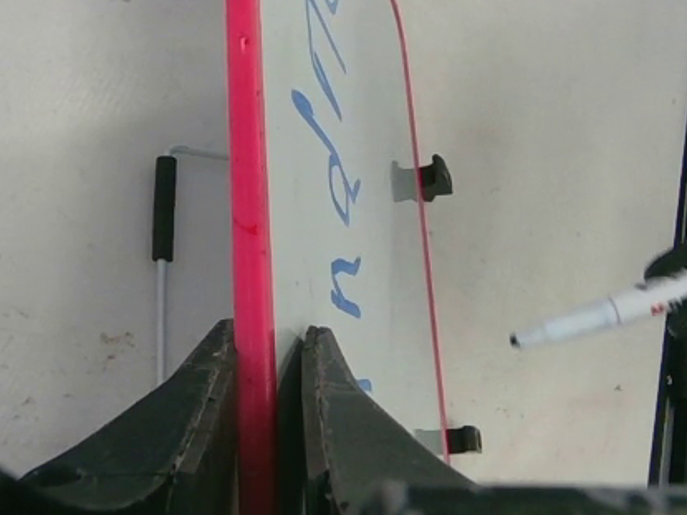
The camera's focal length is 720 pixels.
Camera-to-spot at pixel [600, 312] range in inches? Format: JSON Answer: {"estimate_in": 8.5}
Which one is more in the foreground, the spot at pixel [474, 93] or the spot at pixel [626, 103]? Format: JSON Answer: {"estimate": "spot at pixel [474, 93]"}
Is it more than 30 inches from the camera to the spot at pixel [32, 43]? Format: JSON Answer: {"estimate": false}
depth of the spot at pixel [497, 267]
Answer in inches. Format: JSON Answer: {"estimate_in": 18.2}
Let me know the depth of the spot at pixel [505, 206]. Answer in inches. Format: JSON Answer: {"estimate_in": 18.9}
Find the distance between the spot at pixel [328, 424] and the camera. Answer in inches. Format: JSON Answer: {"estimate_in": 3.6}
What is the true 3D distance from the spot at pixel [328, 424] to the spot at pixel [600, 312] in inches? Format: JSON Answer: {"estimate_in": 5.7}
